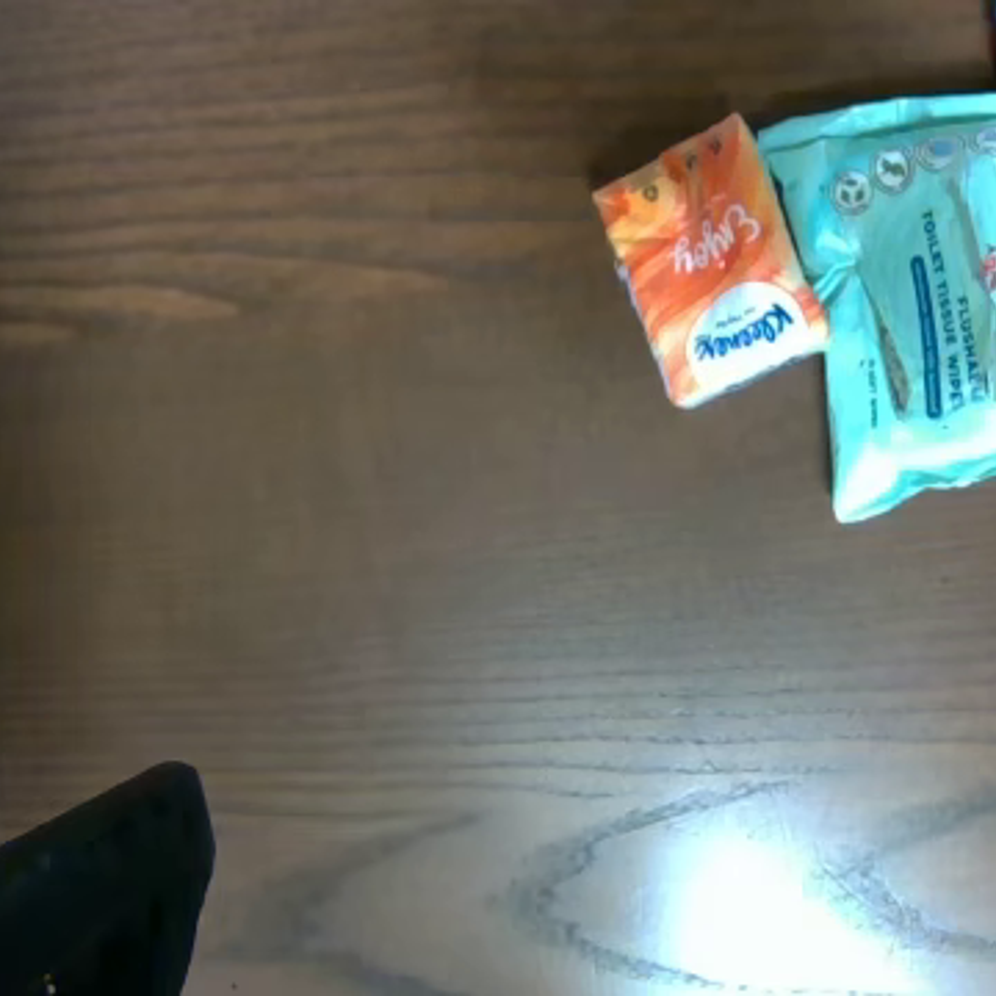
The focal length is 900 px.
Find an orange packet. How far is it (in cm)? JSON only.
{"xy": [726, 302], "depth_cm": 27.1}
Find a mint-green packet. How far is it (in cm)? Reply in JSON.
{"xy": [953, 397], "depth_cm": 25.9}
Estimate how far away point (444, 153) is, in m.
0.308
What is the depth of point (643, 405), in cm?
30.5
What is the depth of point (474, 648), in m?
0.311
